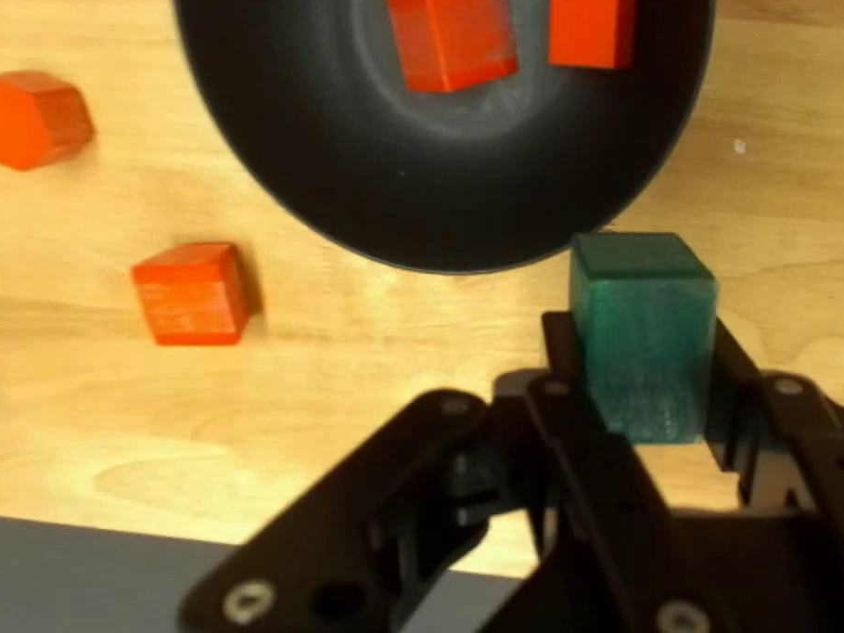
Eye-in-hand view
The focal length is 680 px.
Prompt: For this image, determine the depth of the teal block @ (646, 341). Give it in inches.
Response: 6 in or so.

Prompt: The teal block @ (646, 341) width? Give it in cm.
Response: 3 cm wide.

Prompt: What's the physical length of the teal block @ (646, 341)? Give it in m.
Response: My estimate is 0.05 m.

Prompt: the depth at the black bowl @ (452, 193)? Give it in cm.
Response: The black bowl @ (452, 193) sits about 28 cm away.

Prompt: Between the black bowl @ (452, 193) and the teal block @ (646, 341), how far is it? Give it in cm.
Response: That's roughly 16 cm.

